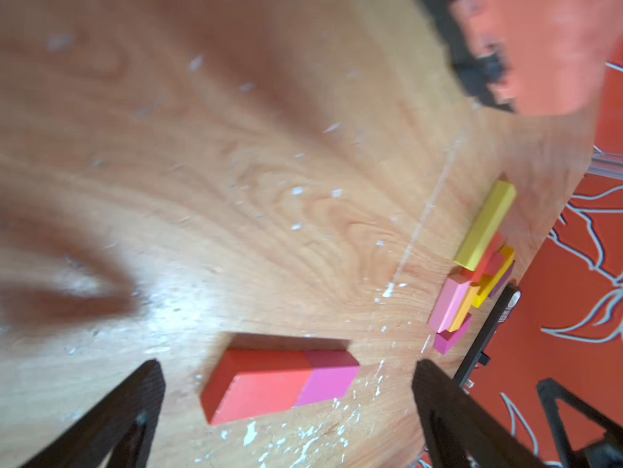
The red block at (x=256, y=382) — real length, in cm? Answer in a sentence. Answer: From one end to the other, the red block at (x=256, y=382) is roughly 6.4 cm.
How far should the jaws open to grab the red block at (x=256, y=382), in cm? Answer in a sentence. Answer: Measured across, the red block at (x=256, y=382) comes to 3.7 cm.
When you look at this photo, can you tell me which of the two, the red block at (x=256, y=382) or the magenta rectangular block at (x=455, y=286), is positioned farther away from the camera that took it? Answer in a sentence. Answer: Depth comparison of the red block at (x=256, y=382) and the magenta rectangular block at (x=455, y=286): the farther is the magenta rectangular block.
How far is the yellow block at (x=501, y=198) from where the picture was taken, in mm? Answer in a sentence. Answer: From where the picture was taken, the yellow block at (x=501, y=198) is about 269 mm away.
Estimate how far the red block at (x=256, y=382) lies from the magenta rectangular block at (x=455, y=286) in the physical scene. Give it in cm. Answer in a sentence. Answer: Going straight from the magenta rectangular block at (x=455, y=286) to the red block at (x=256, y=382) covers 24.4 cm.
